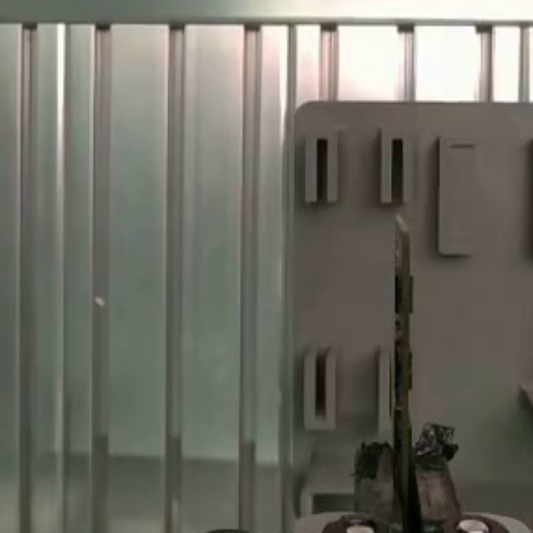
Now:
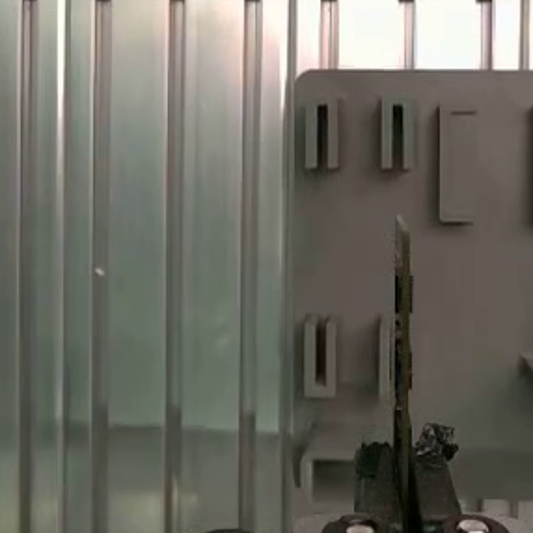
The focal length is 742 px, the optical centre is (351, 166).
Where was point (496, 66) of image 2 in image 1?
[496, 97]
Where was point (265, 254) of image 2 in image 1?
[265, 285]
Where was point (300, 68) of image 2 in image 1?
[300, 99]
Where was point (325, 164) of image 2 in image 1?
[324, 198]
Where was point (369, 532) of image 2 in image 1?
on the gripper
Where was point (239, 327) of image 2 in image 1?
[239, 357]
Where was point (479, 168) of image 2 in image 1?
[479, 200]
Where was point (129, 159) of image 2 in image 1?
[129, 190]
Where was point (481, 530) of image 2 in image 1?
on the gripper
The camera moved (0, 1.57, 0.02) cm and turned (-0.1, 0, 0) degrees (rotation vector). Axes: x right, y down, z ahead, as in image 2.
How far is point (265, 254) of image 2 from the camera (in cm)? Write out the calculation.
Same point in image 1: (265, 285)
Lens distortion: small
Without the rotation = (265, 285) rotated by (0.1, 0, 0) degrees = (265, 284)
Disparity in y = 284 − 254 = 30 px
Pixels from centre = 284 − 166 = 118 px
Depth = (focal length × move down − pixels from centre × move ahead) / disparity = (742 × 1.57 − 118 × 0.02) / 30 = (1164.94 − 2.36) / 30 = 1162.58 / 30 = 38.8 cm
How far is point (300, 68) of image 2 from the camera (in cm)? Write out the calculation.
Same point in image 1: (300, 99)
Lens distortion: small
Without the rotation = (300, 99) rotated by (0.1, 0, 0) degrees = (300, 98)
Disparity in y = 98 − 68 = 30 px
Pixels from centre = 98 − 166 = -68 px
Depth = (focal length × move down − pixels from centre × move ahead) / disparity = (742 × 1.57 − (-68) × 0.02) / 30 = (1164.94 − (-1.36)) / 30 = 1166.3 / 30 = 38.9 cm
